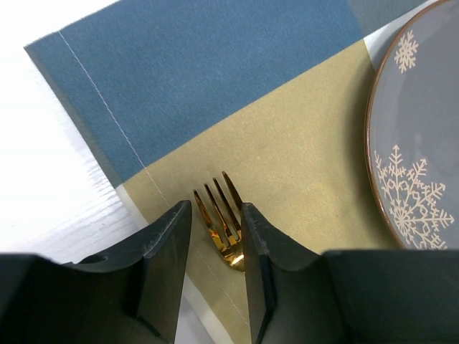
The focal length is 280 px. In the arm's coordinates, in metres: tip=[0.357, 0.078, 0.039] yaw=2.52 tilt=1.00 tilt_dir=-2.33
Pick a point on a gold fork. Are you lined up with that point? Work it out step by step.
Gold fork: pixel (228, 243)
Going straight down, the gripper lands at: (212, 208)
Error right in the image ≈ 0.010 m
Error up in the image ≈ -0.020 m
Image right, in the arm's axes = (cos(yaw), sin(yaw)) = (cos(2.52), sin(2.52)) = (-0.813, 0.582)
Image up, in the arm's axes = (-sin(yaw), cos(yaw)) = (-0.582, -0.813)
Move = error right × image right + error up × image up = 0.010 × (-0.813, 0.582) + (-0.020) × (-0.582, -0.813) = (0.004, 0.022) m
Goal = tip + move = (0.357, 0.078) + (0.004, 0.022) = (0.361, 0.100) m
Distance to move = √(0.004² + 0.022²) = 0.022 m
Lined up (within 0.02 m)? 0.022 ≥ 0.02, so no
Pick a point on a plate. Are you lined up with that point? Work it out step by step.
Plate: pixel (412, 139)
Going straight down, the gripper lands at: (212, 208)
Error right in the image ≈ 0.135 m
Error up in the image ≈ 0.047 m
Image right, in the arm's axes = (cos(yaw), sin(yaw)) = (cos(2.52), sin(2.52)) = (-0.813, 0.582)
Image up, in the arm's axes = (-sin(yaw), cos(yaw)) = (-0.582, -0.813)
Move = error right × image right + error up × image up = 0.135 × (-0.813, 0.582) + 0.047 × (-0.582, -0.813) = (-0.137, 0.040) m
Goal = tip + move = (0.357, 0.078) + (-0.137, 0.040) = (0.220, 0.118) m
Distance to move = √((-0.137)² + 0.040²) = 0.143 m
Lined up (within 0.02 m)? 0.143 ≥ 0.02, so no
